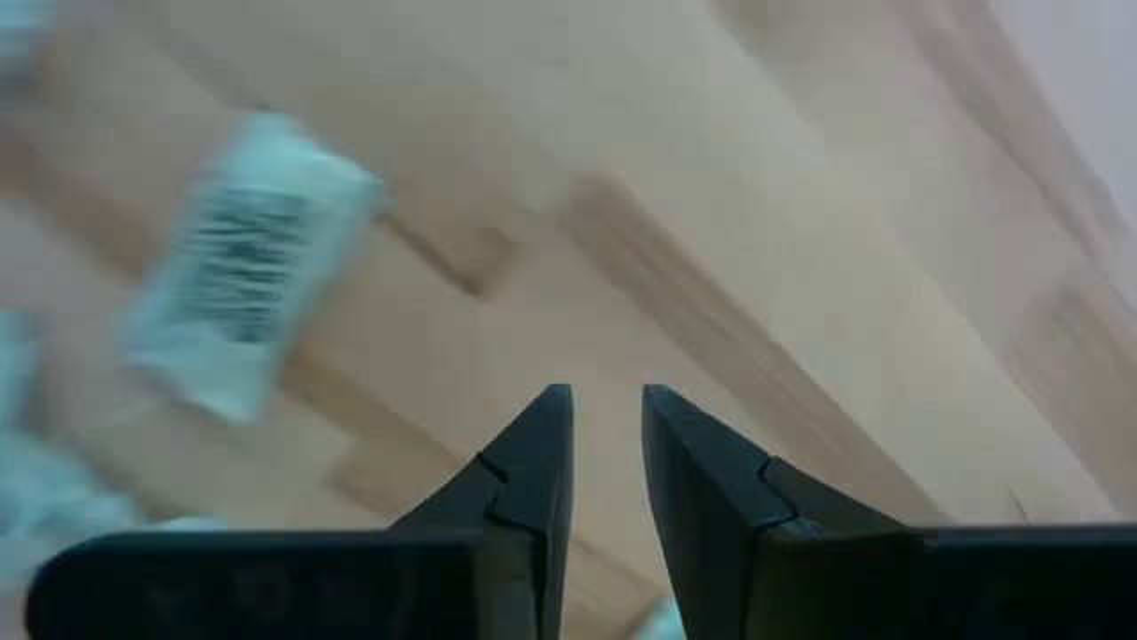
the pale green packet at x=286, y=198_width	3.0 centimeters
the pale green packet at x=286, y=198 longest visible dimension	6.3 centimeters
